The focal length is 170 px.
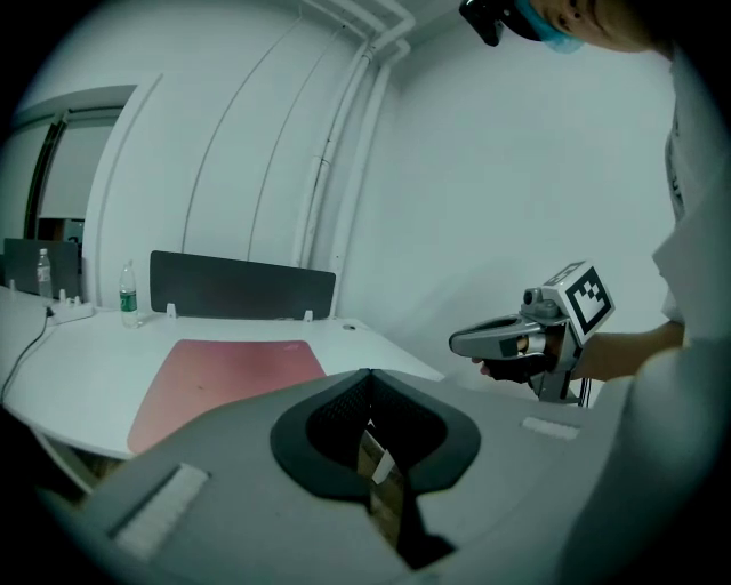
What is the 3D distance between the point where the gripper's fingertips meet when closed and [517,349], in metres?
0.156

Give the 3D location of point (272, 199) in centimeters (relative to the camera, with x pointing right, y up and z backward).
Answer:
(-44.1, 42.1, -68.1)

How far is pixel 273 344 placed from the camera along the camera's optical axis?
0.535 metres

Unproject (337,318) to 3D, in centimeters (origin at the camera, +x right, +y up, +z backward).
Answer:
(-17.7, -16.1, -98.1)

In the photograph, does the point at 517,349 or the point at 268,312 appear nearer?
the point at 517,349

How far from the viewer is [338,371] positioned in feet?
1.593

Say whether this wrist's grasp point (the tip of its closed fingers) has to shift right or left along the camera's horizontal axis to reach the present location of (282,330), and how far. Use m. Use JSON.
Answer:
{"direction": "left", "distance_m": 0.355}

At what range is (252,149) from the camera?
0.561 meters

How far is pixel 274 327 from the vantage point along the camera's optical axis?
2.167 ft

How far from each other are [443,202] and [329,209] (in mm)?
574

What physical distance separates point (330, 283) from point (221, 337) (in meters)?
0.516

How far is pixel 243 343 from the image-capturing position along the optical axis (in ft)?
1.591

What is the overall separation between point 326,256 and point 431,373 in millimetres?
750

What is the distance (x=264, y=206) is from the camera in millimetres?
670

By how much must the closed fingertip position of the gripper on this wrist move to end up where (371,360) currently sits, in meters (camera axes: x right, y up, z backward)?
(0.005, -0.198, -0.482)

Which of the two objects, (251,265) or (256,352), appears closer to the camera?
(256,352)

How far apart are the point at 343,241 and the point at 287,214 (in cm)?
30.6

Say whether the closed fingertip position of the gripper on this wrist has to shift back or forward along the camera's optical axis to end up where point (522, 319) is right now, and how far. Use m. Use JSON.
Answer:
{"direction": "forward", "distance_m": 0.063}

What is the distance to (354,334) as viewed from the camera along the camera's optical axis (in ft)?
2.594

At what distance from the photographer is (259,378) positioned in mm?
364

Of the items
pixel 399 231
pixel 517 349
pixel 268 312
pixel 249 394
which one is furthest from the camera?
pixel 399 231

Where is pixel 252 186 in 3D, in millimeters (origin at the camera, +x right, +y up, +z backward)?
(-515, 465, -618)

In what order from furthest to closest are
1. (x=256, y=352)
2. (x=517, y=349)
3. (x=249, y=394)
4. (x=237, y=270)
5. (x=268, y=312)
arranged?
(x=268, y=312)
(x=237, y=270)
(x=256, y=352)
(x=249, y=394)
(x=517, y=349)

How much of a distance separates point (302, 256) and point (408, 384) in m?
0.788

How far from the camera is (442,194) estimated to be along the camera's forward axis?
0.709 metres

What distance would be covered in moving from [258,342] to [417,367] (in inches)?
22.55

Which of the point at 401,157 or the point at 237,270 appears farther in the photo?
the point at 401,157
